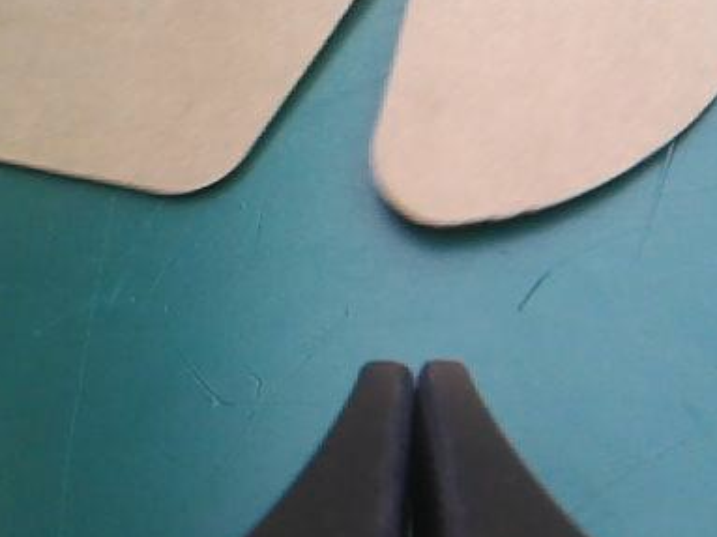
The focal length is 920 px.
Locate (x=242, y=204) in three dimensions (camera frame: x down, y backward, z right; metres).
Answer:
(-0.017, -0.240, -0.030)

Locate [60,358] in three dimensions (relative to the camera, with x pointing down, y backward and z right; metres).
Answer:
(0.022, -0.235, -0.073)

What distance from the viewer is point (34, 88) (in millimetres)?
254

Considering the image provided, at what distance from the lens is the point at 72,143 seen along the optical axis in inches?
9.78

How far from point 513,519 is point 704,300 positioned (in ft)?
0.49

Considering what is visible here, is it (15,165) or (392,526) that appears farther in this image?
(15,165)

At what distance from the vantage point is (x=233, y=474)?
222mm

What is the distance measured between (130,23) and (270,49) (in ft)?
0.14

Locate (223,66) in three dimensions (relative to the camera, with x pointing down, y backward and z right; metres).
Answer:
(-0.054, -0.246, -0.036)

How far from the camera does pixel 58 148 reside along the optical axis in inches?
9.78

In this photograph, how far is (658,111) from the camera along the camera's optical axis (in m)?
0.22

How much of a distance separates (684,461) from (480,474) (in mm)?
134

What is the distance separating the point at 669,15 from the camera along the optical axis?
230 mm

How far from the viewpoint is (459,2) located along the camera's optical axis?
0.24 meters

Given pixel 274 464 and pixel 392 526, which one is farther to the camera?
pixel 274 464

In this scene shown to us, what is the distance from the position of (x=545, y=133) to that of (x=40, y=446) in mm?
144

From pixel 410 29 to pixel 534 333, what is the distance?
0.281ft

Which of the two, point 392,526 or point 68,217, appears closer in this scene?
point 392,526

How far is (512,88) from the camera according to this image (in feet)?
0.76

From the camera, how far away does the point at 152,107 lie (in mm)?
248

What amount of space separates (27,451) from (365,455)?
158mm
